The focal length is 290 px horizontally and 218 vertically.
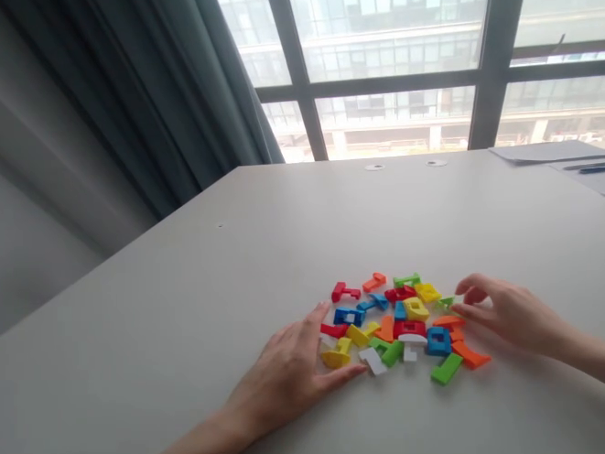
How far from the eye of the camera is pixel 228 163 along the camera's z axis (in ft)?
4.58

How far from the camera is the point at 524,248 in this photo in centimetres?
48.1

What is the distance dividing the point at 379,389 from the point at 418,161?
33.56 inches

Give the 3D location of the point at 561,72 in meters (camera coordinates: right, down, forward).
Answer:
(1.023, -0.832, 0.975)

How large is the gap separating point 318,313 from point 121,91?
1.34 metres

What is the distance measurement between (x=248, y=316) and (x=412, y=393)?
1.644 ft

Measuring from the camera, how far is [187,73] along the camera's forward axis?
1.16 metres

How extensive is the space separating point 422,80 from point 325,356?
1.51 m

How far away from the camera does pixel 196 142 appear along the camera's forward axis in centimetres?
130.4

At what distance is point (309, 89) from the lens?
4.233 ft

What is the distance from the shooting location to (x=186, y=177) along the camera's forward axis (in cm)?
140.0

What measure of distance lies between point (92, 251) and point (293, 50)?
1457 millimetres

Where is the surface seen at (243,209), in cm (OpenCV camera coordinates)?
(-13.2, -5.4, 76.6)

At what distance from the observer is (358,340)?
309 millimetres

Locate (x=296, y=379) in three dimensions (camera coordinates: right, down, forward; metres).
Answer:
(-0.004, 0.182, 0.255)

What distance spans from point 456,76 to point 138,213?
159.2 cm

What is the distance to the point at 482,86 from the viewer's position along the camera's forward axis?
1084 millimetres

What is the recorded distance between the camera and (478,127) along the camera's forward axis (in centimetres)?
118.4
